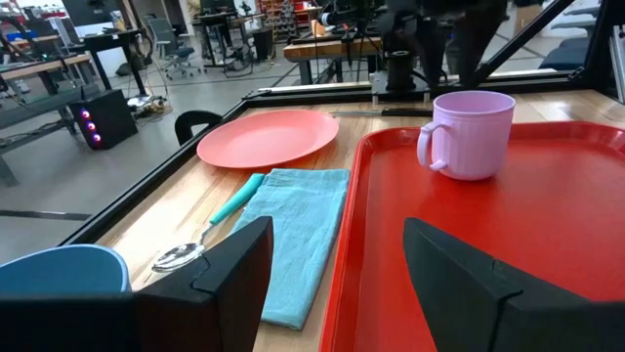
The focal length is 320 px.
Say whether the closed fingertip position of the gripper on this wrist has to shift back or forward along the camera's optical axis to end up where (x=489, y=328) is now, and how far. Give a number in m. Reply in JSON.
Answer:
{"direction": "back", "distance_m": 0.045}

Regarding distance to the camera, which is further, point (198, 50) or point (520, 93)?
point (198, 50)

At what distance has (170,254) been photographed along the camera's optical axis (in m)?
0.33

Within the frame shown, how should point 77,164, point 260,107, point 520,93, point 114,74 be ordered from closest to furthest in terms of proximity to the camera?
point 520,93, point 260,107, point 77,164, point 114,74

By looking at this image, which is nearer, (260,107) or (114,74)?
(260,107)

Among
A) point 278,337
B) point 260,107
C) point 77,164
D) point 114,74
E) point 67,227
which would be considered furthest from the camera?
point 114,74

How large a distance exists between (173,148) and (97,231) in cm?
282.1

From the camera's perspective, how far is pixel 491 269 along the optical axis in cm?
6.9

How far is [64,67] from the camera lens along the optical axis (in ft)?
10.27

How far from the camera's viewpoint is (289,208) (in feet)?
1.24

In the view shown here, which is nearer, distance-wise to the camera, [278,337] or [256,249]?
[256,249]

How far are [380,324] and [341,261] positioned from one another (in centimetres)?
5.9

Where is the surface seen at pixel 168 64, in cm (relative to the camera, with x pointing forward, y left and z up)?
(496.4, 231.0, 181.2)

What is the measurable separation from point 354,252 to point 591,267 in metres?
0.19

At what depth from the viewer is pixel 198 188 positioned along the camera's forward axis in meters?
0.45

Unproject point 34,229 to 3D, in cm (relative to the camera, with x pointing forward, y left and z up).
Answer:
(207.3, 185.7, -33.5)

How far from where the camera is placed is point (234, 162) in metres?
0.51

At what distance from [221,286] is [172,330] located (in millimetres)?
18

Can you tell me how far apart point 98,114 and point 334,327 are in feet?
11.93

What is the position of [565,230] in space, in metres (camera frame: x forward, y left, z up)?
(0.297, -0.239, -0.049)

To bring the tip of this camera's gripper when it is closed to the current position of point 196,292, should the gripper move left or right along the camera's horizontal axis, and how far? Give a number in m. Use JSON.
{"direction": "left", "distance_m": 0.032}

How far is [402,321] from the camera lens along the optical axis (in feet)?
0.78

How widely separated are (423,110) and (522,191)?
288mm

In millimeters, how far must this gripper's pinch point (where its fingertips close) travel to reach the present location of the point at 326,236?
220

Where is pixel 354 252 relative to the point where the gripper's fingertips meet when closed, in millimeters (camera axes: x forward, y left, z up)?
(184, -26, -49)

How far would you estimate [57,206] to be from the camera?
2286mm

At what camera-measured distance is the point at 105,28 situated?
3588 millimetres
